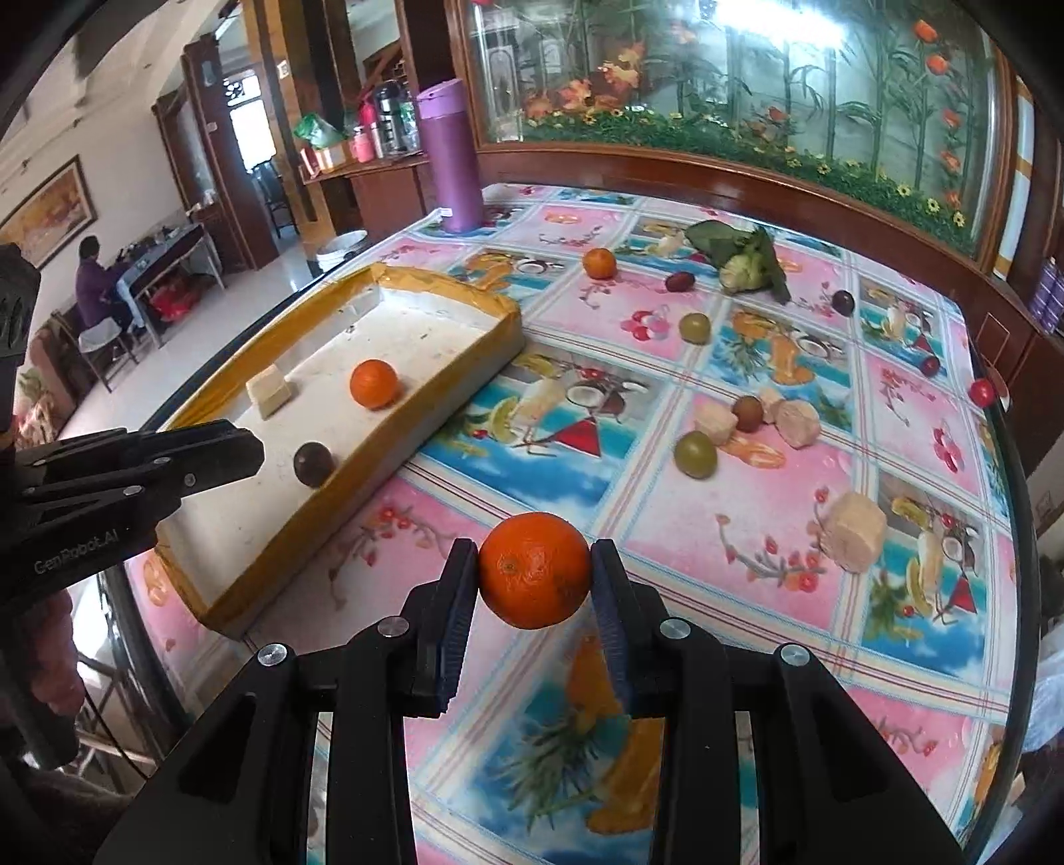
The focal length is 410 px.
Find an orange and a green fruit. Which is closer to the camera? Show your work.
Orange: at (533, 557), depth: about 10.8 cm
Green fruit: at (696, 454), depth: about 20.6 cm
Compare the depths: 10.8 < 20.6
Closer: orange
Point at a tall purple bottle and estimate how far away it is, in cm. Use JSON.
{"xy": [449, 145], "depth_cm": 41.1}
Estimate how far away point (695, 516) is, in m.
0.20
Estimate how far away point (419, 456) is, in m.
0.25
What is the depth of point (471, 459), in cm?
24.2
